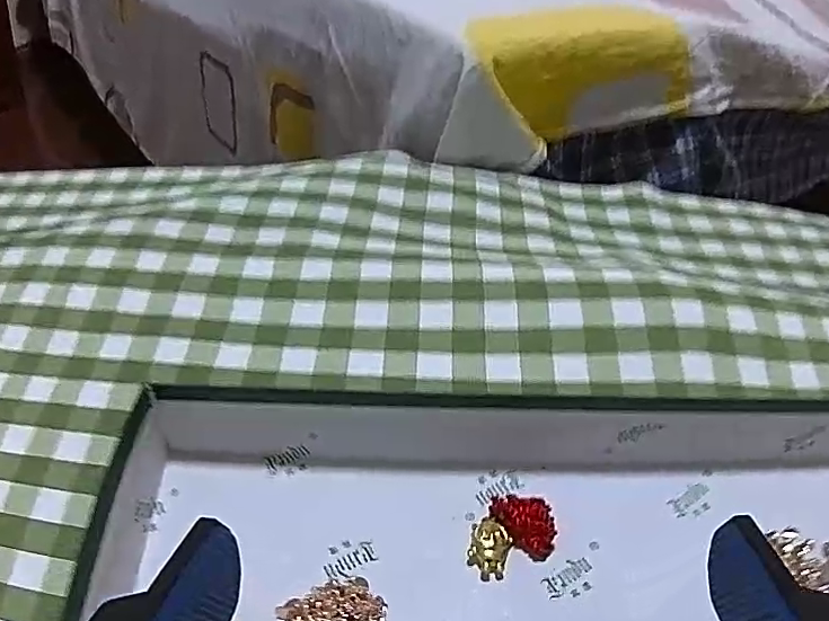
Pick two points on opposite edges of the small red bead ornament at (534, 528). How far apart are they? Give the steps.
Real size ≈ 2.4 cm
Opposite edges: (506, 494), (552, 549)
Size in pixels = √((552 − 506)² + (549 − 494)²) = 72 px
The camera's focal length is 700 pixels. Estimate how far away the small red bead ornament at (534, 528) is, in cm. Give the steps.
Distance from the camera = focal length × real size ÷ size in pixels = 700 × 2.4 ÷ 72 = 23.3 cm
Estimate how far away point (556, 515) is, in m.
0.24
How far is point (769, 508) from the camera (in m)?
0.24
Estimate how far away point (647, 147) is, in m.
0.55
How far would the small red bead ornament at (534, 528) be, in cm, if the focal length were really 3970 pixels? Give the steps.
Distance from the camera = focal length × real size ÷ size in pixels = 3970 × 2.4 ÷ 72 = 132.3 cm
